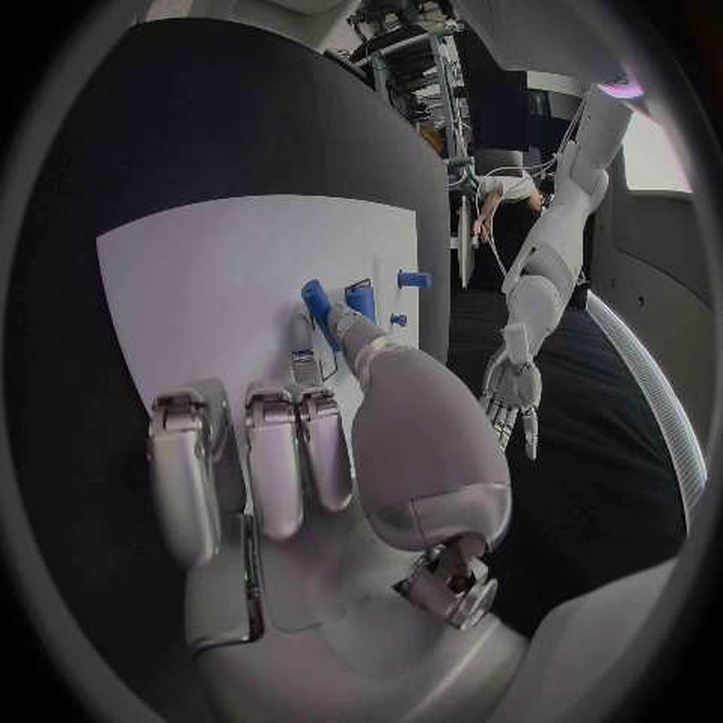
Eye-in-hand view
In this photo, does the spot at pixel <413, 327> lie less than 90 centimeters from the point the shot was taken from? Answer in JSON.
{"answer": true}
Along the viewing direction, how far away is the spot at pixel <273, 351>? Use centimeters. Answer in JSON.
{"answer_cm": 13.4}
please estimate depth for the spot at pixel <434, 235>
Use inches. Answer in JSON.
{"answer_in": 17.2}
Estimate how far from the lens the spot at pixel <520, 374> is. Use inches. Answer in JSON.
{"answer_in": 11.4}
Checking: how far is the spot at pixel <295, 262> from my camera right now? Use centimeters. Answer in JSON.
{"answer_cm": 13.9}
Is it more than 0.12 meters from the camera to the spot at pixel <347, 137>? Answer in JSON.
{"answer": true}
